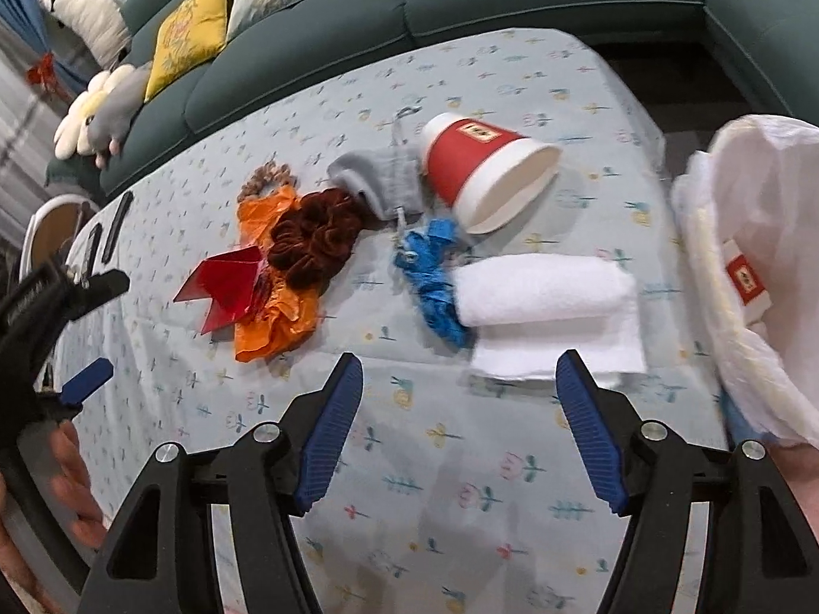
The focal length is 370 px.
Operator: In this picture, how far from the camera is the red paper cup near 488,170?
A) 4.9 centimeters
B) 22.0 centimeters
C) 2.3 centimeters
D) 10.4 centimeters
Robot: B
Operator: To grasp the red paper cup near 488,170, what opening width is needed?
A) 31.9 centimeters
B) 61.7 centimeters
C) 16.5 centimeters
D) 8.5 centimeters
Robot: D
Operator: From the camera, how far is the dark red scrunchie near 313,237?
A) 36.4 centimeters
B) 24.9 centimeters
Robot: B
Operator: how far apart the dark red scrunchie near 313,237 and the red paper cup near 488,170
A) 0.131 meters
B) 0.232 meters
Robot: A
